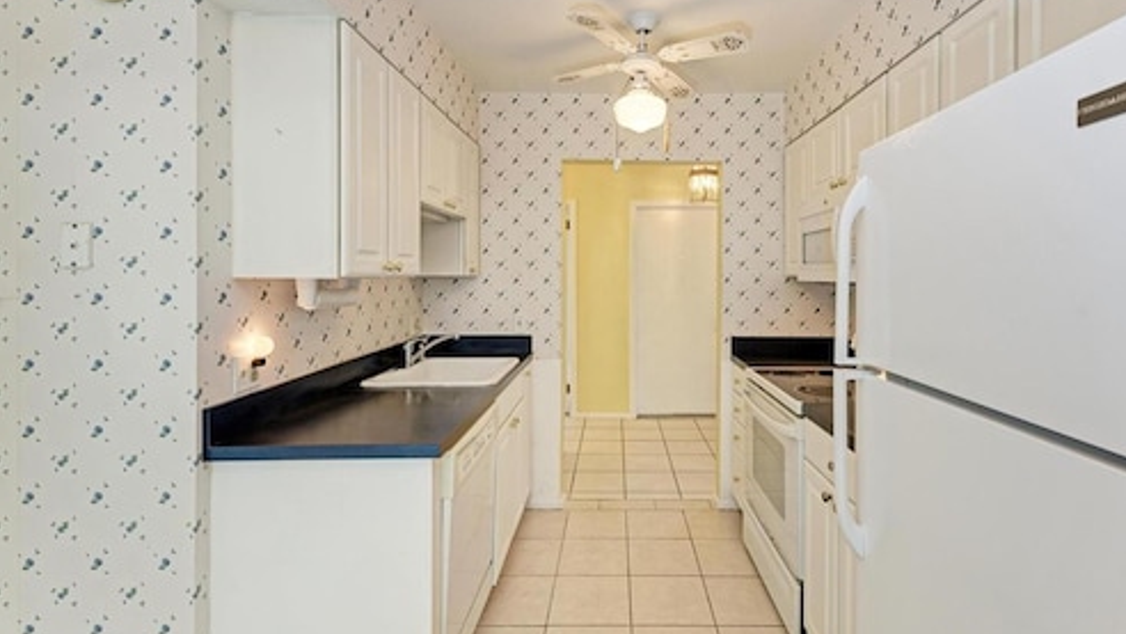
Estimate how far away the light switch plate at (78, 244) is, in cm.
159.1
